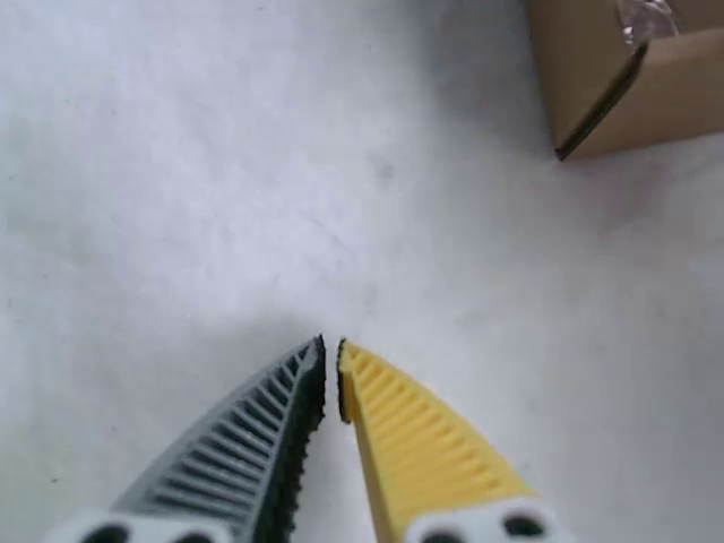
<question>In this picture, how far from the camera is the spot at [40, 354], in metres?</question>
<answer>around 0.193 m</answer>
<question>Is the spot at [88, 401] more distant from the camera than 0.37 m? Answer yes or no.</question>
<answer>no</answer>
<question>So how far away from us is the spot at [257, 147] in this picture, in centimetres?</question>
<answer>around 19.1 cm</answer>
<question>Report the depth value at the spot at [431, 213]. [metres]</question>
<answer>around 0.178 m</answer>
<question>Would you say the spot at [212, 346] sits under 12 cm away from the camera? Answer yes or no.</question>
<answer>no</answer>
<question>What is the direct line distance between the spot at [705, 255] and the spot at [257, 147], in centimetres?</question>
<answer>around 15.6 cm</answer>
